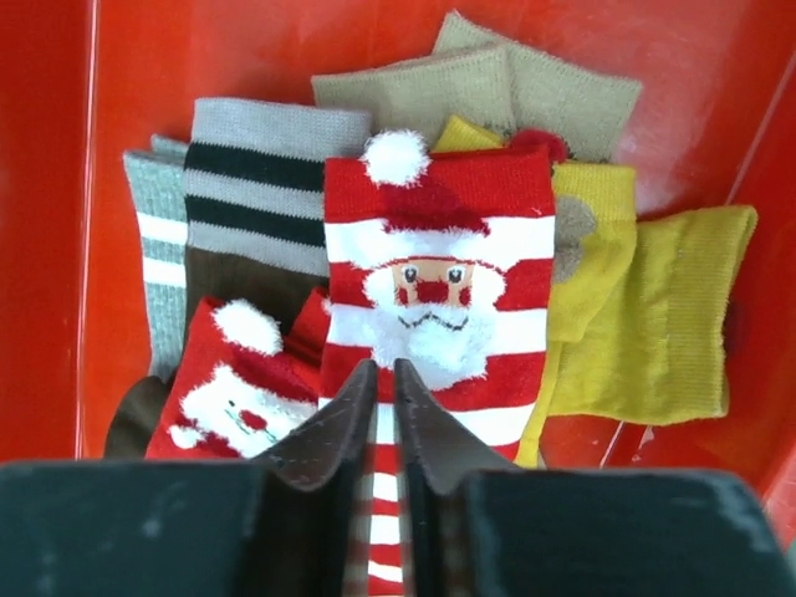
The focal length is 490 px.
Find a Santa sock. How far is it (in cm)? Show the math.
Location: (440, 243)
Opposite edges: (323, 360), (543, 366)
Size in the image = sqrt((543 - 323)^2 + (366 - 360)^2) = 220 px
True size: about 7.5 cm
Depth = focal length * true size / size in the image = 490 * 7.5 / 220 = 16.7 cm
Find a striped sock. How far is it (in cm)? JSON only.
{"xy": [253, 180], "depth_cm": 17.5}
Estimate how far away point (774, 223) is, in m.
0.148
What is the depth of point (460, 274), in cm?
15.7
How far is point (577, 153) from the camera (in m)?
0.169
